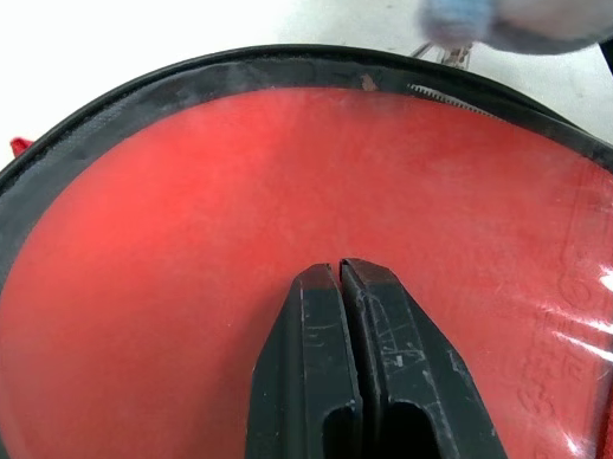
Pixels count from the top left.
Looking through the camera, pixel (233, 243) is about 117 millimetres away.
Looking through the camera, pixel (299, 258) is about 114 millimetres away.
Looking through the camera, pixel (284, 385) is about 64 millimetres away.
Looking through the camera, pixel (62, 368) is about 97 millimetres away.
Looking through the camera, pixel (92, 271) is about 111 millimetres away.
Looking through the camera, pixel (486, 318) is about 108 millimetres away.
